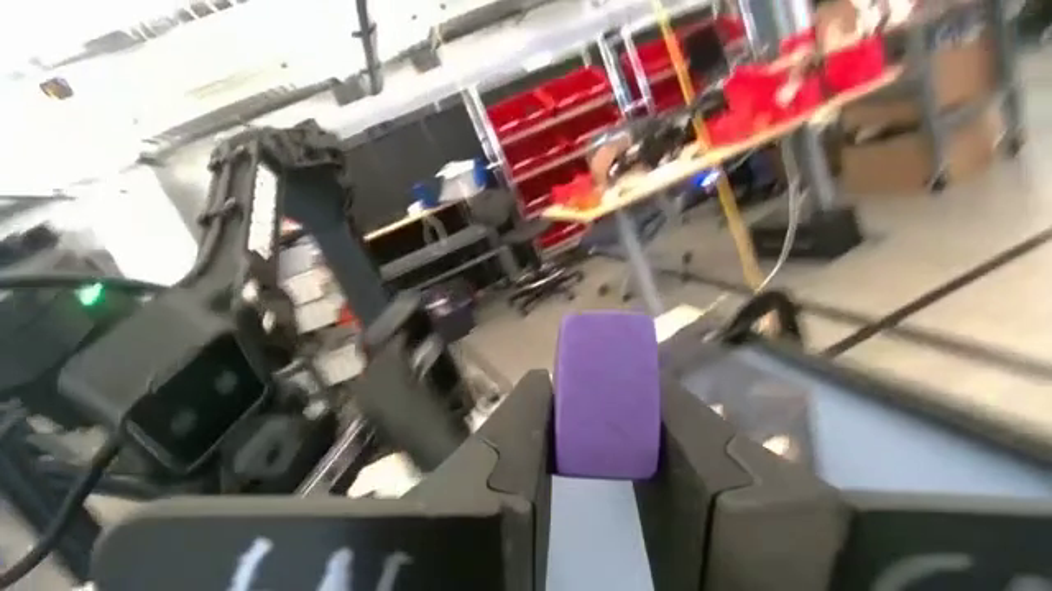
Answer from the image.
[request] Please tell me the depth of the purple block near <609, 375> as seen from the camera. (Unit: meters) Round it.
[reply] The purple block near <609, 375> sits about 0.08 m away.
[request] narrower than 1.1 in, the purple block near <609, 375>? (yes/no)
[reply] Yes
